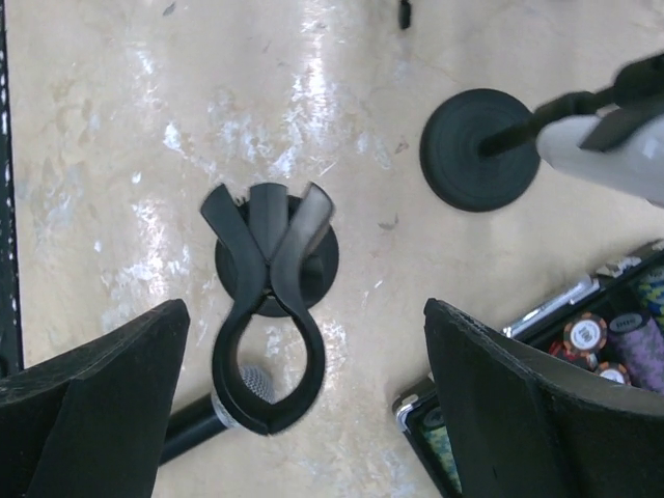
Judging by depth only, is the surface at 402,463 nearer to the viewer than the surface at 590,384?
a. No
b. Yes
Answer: a. No
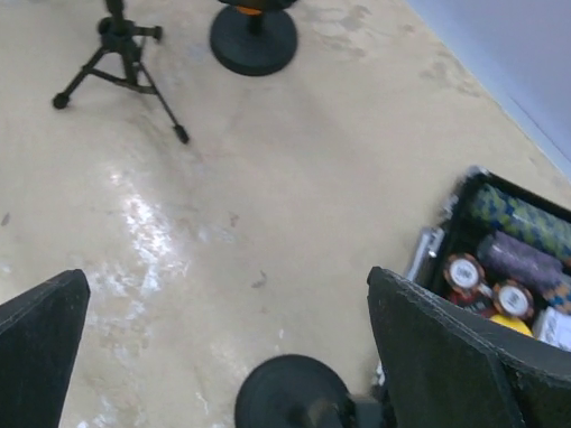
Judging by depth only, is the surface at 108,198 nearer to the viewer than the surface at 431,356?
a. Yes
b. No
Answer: b. No
